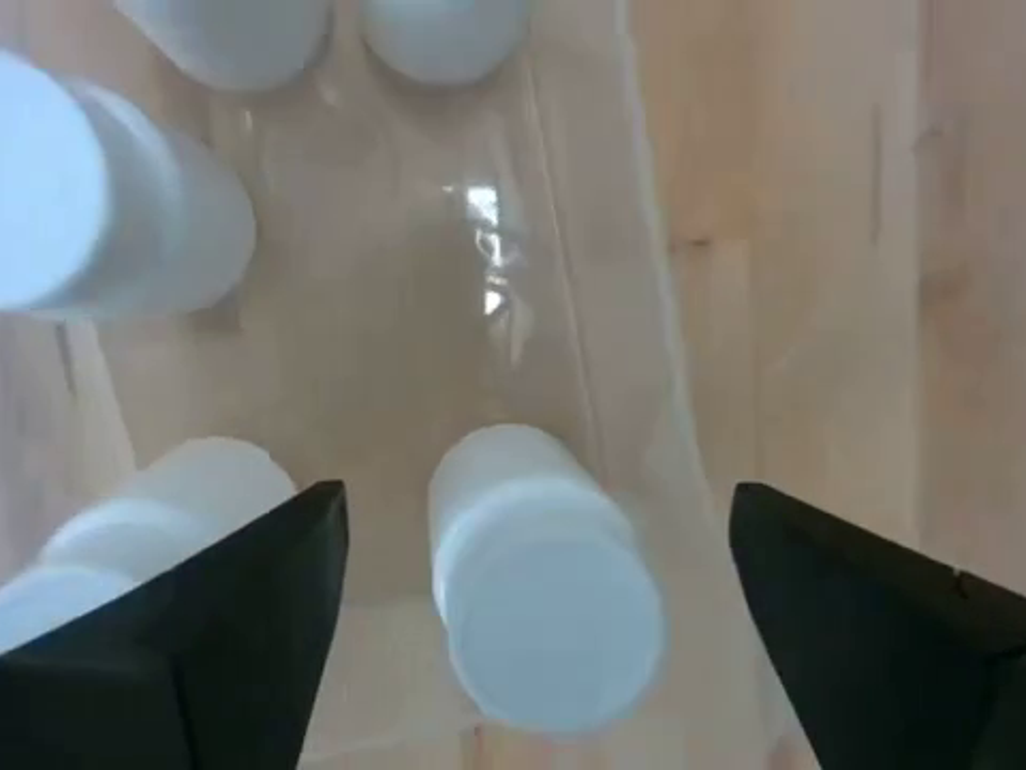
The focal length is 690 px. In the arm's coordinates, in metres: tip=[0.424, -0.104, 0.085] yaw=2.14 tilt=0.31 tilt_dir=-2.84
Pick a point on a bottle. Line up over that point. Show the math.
Bottle: pixel (543, 584)
Where the gripper would land: (534, 499)
Gap right in the image ≈ 0.001 m
Gap up in the image ≈ -0.012 m
Image right, in the arm's axes = (cos(yaw), sin(yaw)) = (cos(2.14), sin(2.14)) = (-0.539, 0.842)
Image up, in the arm's axes = (-sin(yaw), cos(yaw)) = (-0.842, -0.539)
Move = gap right × image right + gap up × image up = 0.001 × (-0.539, 0.842) + (-0.012) × (-0.842, -0.539) = (0.010, 0.007) m
New position = tip + move = (0.424, -0.104) + (0.010, 0.007) = (0.434, -0.097) m
Distance to move = √(0.010² + 0.007²) = 0.012 m
Lined up to begin with (within 0.02 m)? 0.012 < 0.02, so yes
